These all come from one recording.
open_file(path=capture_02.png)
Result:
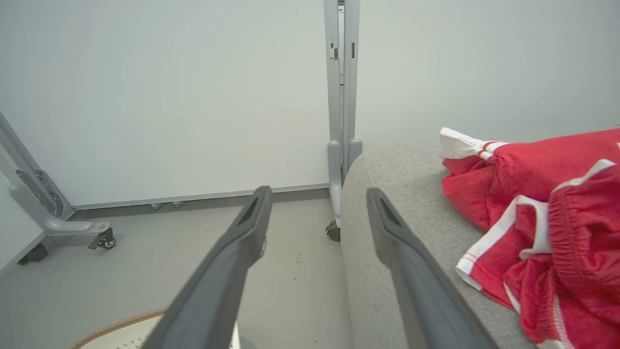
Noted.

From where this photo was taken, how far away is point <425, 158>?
38.7 cm
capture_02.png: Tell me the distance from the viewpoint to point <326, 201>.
90.9 cm
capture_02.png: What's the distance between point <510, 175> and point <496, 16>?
64.0 cm
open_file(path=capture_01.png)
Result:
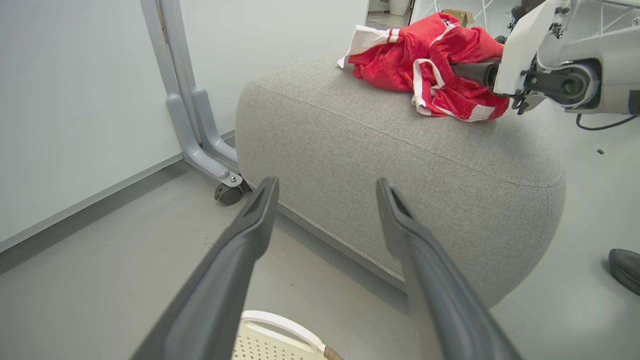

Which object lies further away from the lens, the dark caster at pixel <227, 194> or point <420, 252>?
The dark caster at pixel <227, 194>
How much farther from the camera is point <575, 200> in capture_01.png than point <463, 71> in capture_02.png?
14.6 cm
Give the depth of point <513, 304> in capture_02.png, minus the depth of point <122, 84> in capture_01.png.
-32.5 cm
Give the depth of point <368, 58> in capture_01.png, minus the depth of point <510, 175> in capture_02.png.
17.9 cm
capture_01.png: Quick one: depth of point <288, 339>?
34.2 cm
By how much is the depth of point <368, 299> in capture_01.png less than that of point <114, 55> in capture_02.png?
8.0 cm
